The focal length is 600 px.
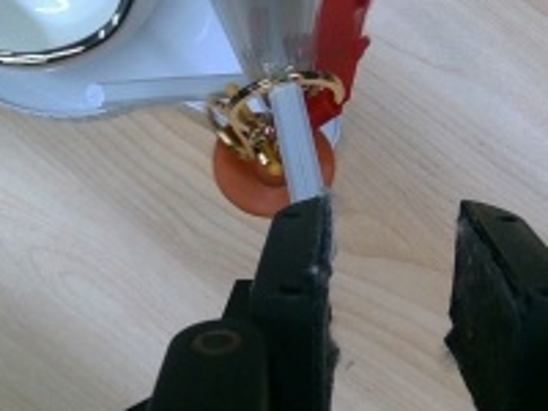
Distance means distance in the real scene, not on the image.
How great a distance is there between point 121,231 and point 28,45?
104 millimetres

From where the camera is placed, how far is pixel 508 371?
0.07 metres

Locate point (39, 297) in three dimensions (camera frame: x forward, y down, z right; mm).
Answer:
(345, 51, -128)

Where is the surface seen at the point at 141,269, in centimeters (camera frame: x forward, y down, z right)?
(34.1, 3.6, -7.3)

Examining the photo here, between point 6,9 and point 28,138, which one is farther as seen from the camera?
point 28,138

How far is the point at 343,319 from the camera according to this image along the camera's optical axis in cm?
33.6

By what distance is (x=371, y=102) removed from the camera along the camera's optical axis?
0.33 m

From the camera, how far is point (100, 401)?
0.34m

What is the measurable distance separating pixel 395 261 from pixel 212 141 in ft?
0.40

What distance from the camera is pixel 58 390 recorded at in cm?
34.6

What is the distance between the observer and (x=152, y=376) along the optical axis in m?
0.34

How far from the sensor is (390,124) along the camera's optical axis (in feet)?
1.09

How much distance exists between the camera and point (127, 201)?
0.34 meters

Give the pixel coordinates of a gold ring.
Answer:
(253, 119)

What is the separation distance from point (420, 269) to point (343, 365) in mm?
71

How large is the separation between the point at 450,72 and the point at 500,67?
2.8cm

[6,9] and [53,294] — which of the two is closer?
[6,9]
